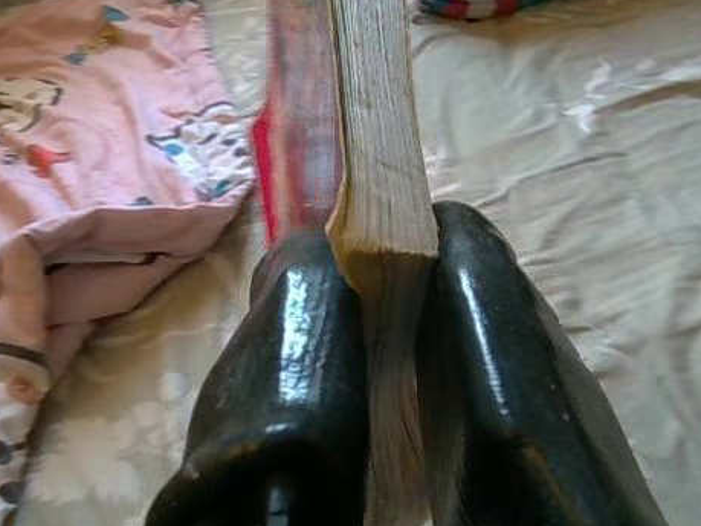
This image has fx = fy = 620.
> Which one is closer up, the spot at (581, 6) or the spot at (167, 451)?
spot at (167, 451)
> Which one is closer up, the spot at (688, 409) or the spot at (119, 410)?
spot at (688, 409)
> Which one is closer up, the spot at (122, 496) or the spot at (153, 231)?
spot at (122, 496)
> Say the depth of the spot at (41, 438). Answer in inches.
19.2
